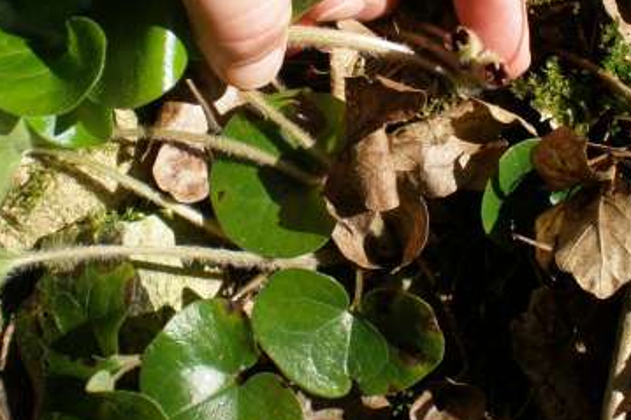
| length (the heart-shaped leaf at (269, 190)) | 4.6 cm |
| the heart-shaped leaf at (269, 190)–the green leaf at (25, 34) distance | 8.4 cm |
